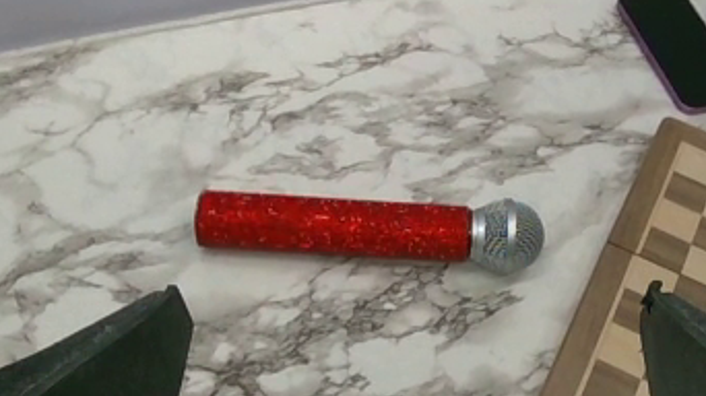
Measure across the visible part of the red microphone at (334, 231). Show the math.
Physical size ~ 23.2 cm
Edges: (194, 227), (543, 237)
Size in pixels = sqrt((543 - 194)**2 + (237 - 227)**2) = 349 px
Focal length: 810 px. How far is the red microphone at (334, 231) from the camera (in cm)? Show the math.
Distance from the camera = focal length * physical size / size in pixels = 810 * 23.2 / 349 = 53.8 cm
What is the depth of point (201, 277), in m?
0.544
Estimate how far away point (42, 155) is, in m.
0.587
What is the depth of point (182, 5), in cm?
67.9
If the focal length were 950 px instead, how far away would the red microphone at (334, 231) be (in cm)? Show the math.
Distance from the camera = focal length * physical size / size in pixels = 950 * 23.2 / 349 = 63.2 cm
